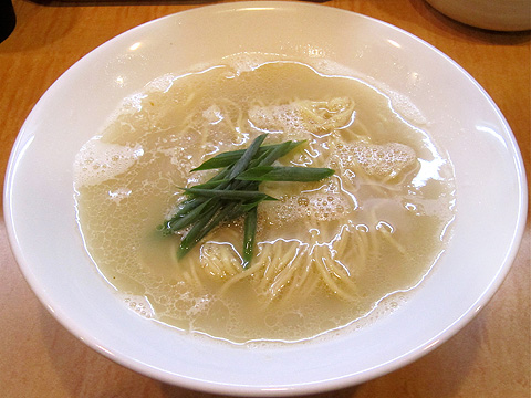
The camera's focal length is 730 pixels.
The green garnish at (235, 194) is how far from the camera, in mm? The camera is 314 mm from the green garnish at (235, 194).
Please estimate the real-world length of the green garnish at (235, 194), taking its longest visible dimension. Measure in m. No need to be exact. Somewhere around 0.07 m.
